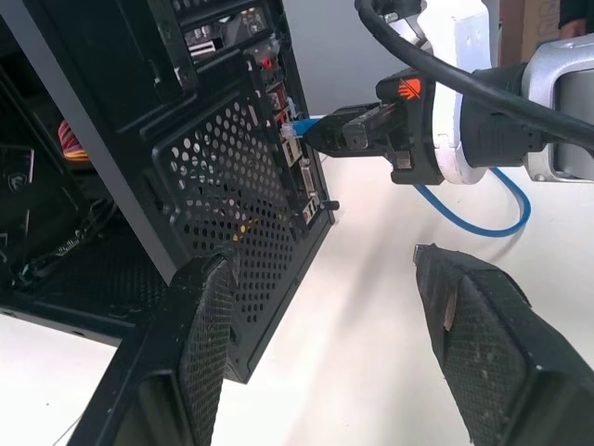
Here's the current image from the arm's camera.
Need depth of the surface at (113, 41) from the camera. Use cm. 15.7 centimetres
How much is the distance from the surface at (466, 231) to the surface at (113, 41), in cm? 29.3 centimetres
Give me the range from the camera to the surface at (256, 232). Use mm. 259 millimetres
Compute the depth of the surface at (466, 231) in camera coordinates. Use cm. 32.0 centimetres
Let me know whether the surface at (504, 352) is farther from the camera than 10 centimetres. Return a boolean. False
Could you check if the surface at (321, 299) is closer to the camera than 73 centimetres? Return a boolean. True
